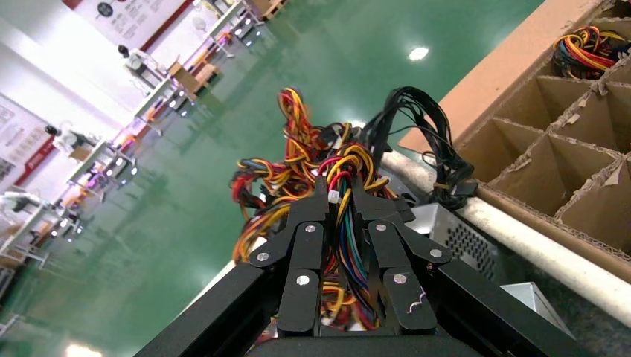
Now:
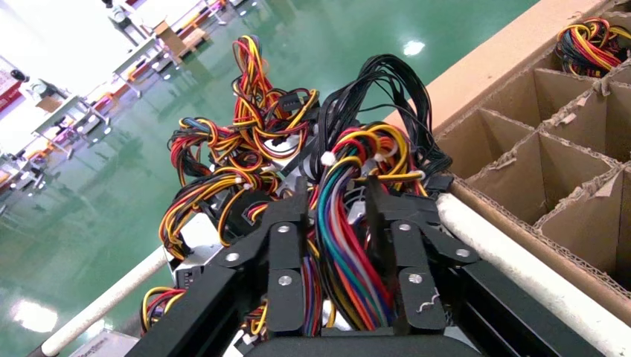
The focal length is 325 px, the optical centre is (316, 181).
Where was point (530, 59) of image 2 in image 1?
[532, 68]
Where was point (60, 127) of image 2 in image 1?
[91, 173]
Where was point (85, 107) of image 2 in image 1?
[112, 152]
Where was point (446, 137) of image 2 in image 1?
[466, 147]
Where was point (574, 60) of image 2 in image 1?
[572, 66]
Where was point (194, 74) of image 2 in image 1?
[209, 107]
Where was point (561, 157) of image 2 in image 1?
[571, 154]
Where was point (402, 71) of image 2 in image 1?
[420, 97]
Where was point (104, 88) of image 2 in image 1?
[127, 131]
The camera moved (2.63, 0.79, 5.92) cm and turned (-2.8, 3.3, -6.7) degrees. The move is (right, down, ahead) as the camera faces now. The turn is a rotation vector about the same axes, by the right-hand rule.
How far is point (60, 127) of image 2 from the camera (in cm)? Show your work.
In image 1: (91, 173)
Lens distortion: small
Corrected for the turn = (91, 173) rotated by (2.8, -3.3, 6.7) degrees = (65, 128)
Disparity in x = 65 − 60 = 5 px, too small to triangulate
Depth ≈ 509.2 cm
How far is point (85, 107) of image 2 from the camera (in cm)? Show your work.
In image 1: (112, 152)
Lens distortion: small
Corrected for the turn = (112, 152) rotated by (2.8, -3.3, 6.7) degrees = (89, 109)
Disparity in x = 89 − 85 = 4 px, too small to triangulate
Depth ≈ 514.0 cm
